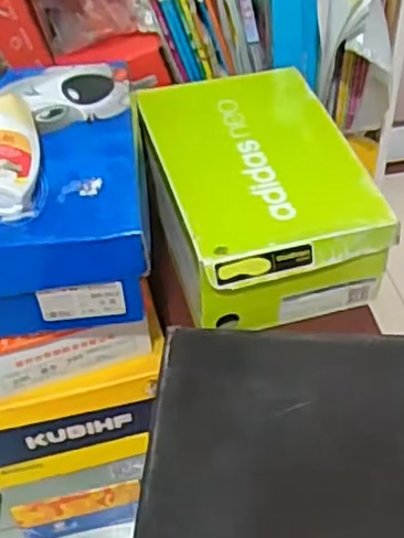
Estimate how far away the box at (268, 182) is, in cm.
74.8
